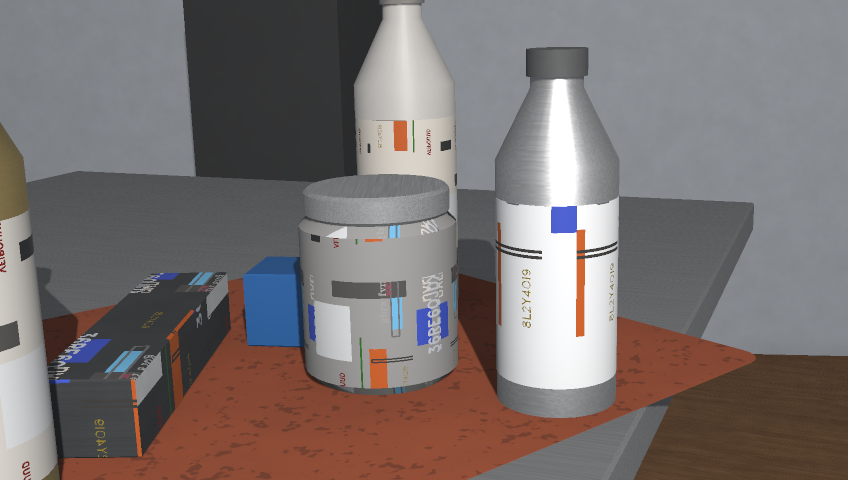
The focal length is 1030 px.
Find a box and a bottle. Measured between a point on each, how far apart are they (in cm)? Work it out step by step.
Box: at (136, 364), depth ≈ 48.5 cm
Bottle: at (556, 246), depth ≈ 48.7 cm
Offset in the image plane ≈ 20.6 cm
Depth offset = 48.7 − 48.5 = 0.2 cm
Distance = √(offset in the image plane² + depth offset²) = √(20.6² + 0.2²) = 20.6 cm
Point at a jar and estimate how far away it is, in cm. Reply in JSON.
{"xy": [379, 283], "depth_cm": 52.3}
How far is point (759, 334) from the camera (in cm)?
286.6
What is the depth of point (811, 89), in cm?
270.1
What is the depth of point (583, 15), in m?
2.74
